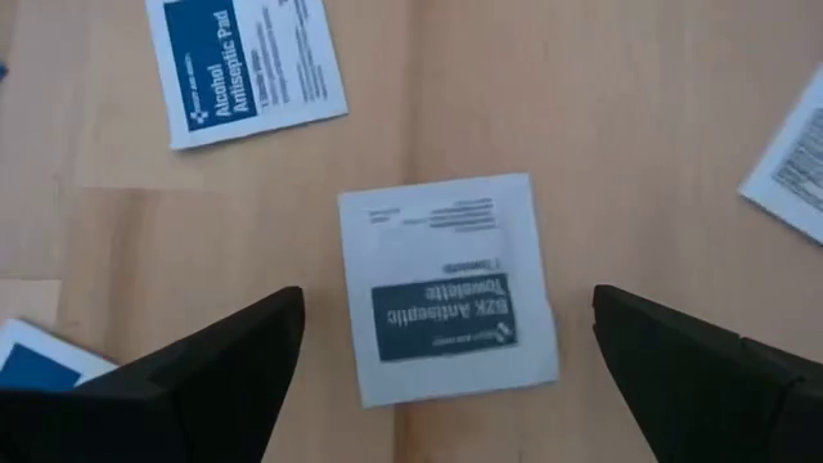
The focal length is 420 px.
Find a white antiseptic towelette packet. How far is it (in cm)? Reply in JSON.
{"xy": [250, 72], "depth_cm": 11.8}
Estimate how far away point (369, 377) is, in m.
0.110
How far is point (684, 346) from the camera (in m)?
0.075
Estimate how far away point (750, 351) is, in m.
0.069
